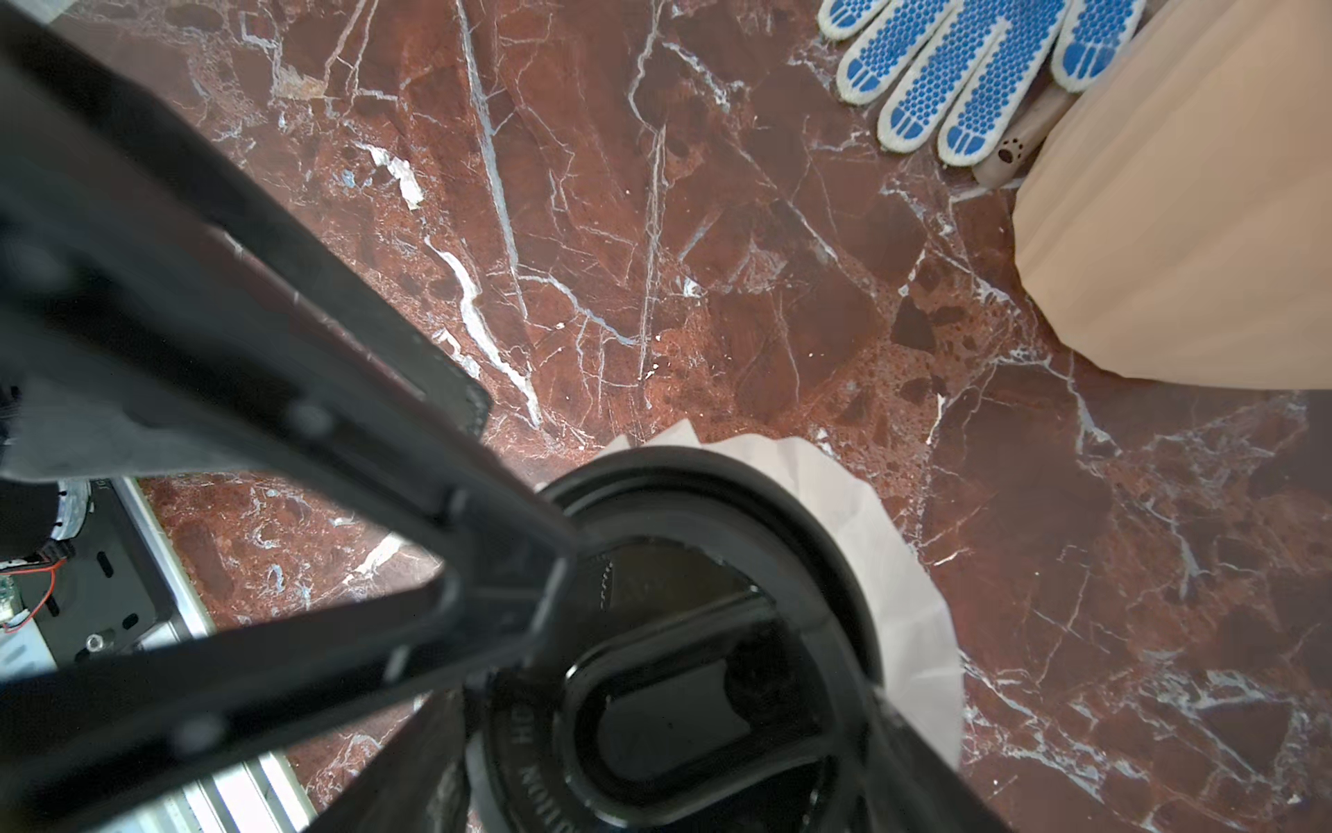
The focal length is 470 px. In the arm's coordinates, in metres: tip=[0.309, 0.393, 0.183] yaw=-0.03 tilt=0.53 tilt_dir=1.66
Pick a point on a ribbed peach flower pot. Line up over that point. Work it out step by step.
Ribbed peach flower pot: pixel (1190, 252)
Where the gripper would land: (673, 534)
Error right in the picture ≈ 0.185 m
Error up in the picture ≈ 0.113 m
Picture right, in the arm's axes = (cos(yaw), sin(yaw)) = (cos(-0.03), sin(-0.03)) = (1.000, -0.030)
Picture up, in the arm's axes = (-sin(yaw), cos(yaw)) = (0.030, 1.000)
Move = error right × picture right + error up × picture up = 0.185 × (1.000, -0.030) + 0.113 × (0.030, 1.000) = (0.188, 0.107) m
Target = tip + move = (0.309, 0.393) + (0.188, 0.107) = (0.497, 0.500) m
Distance to move = √(0.188² + 0.107²) = 0.216 m
Already lined up (within 0.02 m)? 0.216 ≥ 0.02, so no
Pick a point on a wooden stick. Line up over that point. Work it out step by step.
Wooden stick: pixel (1023, 144)
Where the gripper would land: (673, 534)
Error right in the picture ≈ 0.190 m
Error up in the picture ≈ 0.204 m
Picture right, in the arm's axes = (cos(yaw), sin(yaw)) = (cos(-0.03), sin(-0.03)) = (1.000, -0.030)
Picture up, in the arm's axes = (-sin(yaw), cos(yaw)) = (0.030, 1.000)
Move = error right × picture right + error up × picture up = 0.190 × (1.000, -0.030) + 0.204 × (0.030, 1.000) = (0.196, 0.198) m
Target = tip + move = (0.309, 0.393) + (0.196, 0.198) = (0.505, 0.591) m
Distance to move = √(0.196² + 0.198²) = 0.279 m
Already lined up (within 0.02 m)? 0.279 ≥ 0.02, so no
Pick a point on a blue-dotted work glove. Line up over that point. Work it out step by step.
Blue-dotted work glove: pixel (974, 80)
Where the gripper would land: (673, 534)
Error right in the picture ≈ 0.167 m
Error up in the picture ≈ 0.241 m
Picture right, in the arm's axes = (cos(yaw), sin(yaw)) = (cos(-0.03), sin(-0.03)) = (1.000, -0.030)
Picture up, in the arm's axes = (-sin(yaw), cos(yaw)) = (0.030, 1.000)
Move = error right × picture right + error up × picture up = 0.167 × (1.000, -0.030) + 0.241 × (0.030, 1.000) = (0.174, 0.236) m
Target = tip + move = (0.309, 0.393) + (0.174, 0.236) = (0.483, 0.629) m
Distance to move = √(0.174² + 0.236²) = 0.293 m
Already lined up (within 0.02 m)? 0.293 ≥ 0.02, so no
